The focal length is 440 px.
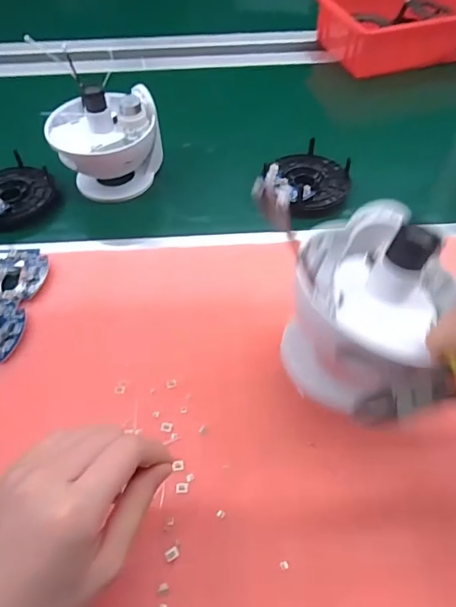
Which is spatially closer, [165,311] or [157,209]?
[165,311]

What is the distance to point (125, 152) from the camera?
0.478 m

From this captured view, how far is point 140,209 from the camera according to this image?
22.64 inches

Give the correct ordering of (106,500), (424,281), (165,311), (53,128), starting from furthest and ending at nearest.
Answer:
(53,128), (165,311), (424,281), (106,500)

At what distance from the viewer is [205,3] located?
115.8cm

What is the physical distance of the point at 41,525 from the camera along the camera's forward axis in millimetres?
192

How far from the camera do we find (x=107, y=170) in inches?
19.09

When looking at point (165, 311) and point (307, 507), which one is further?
point (165, 311)

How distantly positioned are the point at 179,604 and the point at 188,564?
21 mm

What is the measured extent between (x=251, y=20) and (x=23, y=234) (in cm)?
100.2

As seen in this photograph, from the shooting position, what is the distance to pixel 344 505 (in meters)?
0.292

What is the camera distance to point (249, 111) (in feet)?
2.434

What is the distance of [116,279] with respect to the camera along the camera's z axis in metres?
0.428

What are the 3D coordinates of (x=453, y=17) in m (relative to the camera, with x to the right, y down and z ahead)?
(0.353, -0.450, 0.694)

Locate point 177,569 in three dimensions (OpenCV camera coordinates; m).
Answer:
(-0.032, 0.168, 0.279)

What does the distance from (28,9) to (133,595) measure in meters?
1.379

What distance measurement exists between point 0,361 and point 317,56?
2.283 feet

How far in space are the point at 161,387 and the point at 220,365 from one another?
0.051 meters

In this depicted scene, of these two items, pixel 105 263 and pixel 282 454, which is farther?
pixel 105 263

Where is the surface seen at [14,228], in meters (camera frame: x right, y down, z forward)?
(-0.243, -0.086, 0.502)

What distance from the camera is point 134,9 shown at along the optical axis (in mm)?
1180

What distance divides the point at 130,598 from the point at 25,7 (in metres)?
1.379

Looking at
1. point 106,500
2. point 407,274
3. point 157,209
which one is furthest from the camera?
point 157,209
